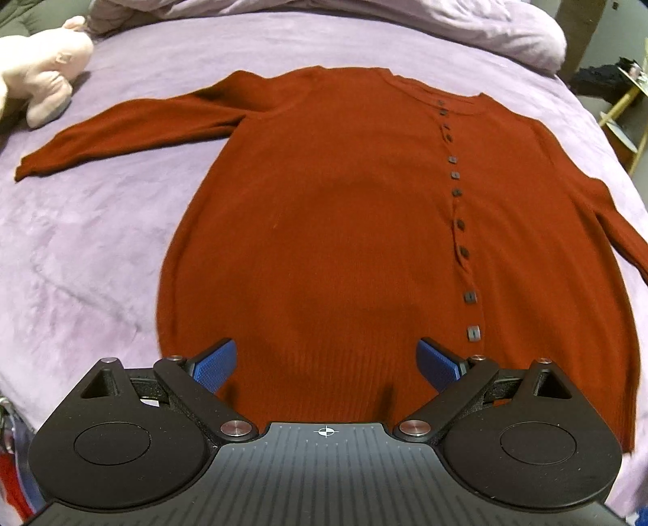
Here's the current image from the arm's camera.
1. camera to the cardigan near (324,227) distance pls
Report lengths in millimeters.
roughly 240 millimetres
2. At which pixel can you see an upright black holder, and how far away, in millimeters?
not in view
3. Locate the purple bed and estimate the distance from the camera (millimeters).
(81,243), 227 millimetres
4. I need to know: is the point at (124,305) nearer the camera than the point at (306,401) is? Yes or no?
no
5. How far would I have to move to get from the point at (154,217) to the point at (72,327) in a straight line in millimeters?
roughly 132 millimetres
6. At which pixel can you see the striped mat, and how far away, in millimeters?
not in view
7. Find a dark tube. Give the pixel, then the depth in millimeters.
not found
